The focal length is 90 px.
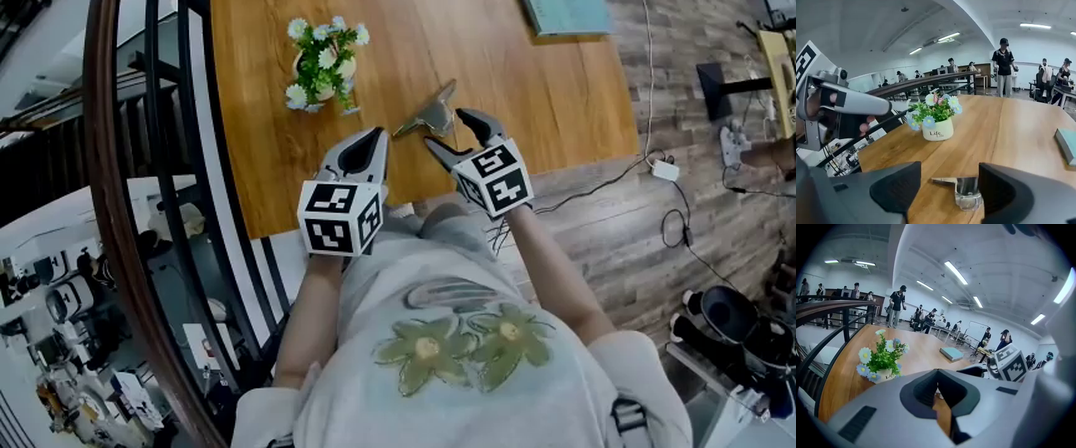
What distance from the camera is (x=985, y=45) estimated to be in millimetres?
3994

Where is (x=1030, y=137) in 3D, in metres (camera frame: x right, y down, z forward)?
(0.352, 0.091, 0.225)

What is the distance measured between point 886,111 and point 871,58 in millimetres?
6786

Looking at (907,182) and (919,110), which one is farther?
(919,110)

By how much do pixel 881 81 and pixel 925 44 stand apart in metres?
3.550

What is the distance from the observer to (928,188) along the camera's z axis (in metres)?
0.175

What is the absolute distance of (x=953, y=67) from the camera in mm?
2775

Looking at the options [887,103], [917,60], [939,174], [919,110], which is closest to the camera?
[887,103]

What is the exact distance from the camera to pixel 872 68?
15.853ft

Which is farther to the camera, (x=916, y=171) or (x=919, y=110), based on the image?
(x=919, y=110)

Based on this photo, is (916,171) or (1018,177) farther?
(916,171)

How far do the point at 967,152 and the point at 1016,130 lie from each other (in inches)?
9.44

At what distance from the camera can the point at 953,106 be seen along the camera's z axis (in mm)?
264

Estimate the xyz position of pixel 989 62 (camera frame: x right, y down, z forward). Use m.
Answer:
(2.910, -2.821, 4.247)

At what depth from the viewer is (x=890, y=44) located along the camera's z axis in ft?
14.632

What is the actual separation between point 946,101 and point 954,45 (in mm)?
6182

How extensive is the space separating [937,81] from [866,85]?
606.0 centimetres

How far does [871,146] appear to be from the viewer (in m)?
0.365

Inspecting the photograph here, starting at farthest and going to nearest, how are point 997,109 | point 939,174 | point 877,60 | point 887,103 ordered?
point 877,60
point 997,109
point 939,174
point 887,103

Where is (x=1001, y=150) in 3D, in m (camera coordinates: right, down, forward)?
(0.203, 0.120, 0.223)

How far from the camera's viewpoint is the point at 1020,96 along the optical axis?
8.398 feet

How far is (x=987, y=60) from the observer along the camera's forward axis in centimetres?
428.5

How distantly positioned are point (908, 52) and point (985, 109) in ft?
23.818
